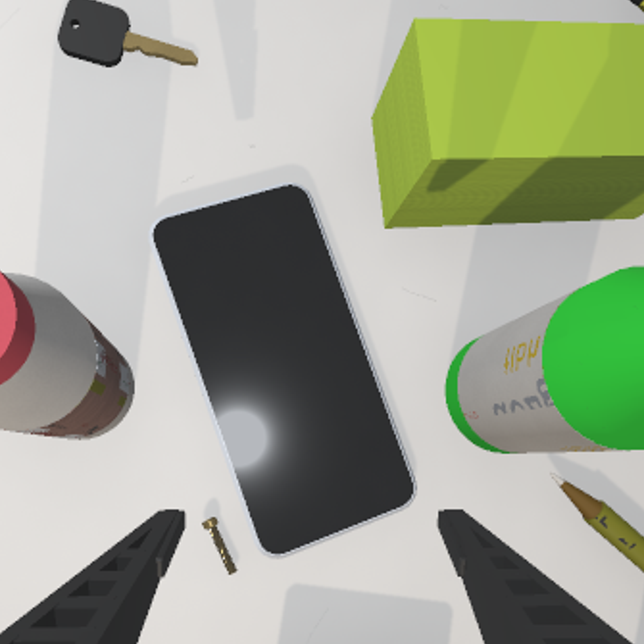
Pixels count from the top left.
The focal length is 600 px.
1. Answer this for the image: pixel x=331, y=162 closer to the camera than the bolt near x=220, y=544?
No
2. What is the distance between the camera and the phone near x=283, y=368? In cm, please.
25.3 cm
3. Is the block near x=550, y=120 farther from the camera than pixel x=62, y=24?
No
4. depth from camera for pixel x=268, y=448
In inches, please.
9.6 in
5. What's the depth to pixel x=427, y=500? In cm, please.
25.8 cm
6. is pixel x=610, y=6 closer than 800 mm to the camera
Yes
